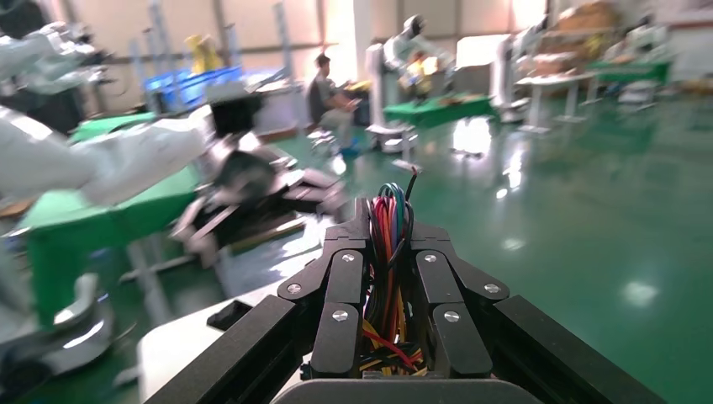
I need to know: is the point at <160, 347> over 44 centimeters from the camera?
Yes
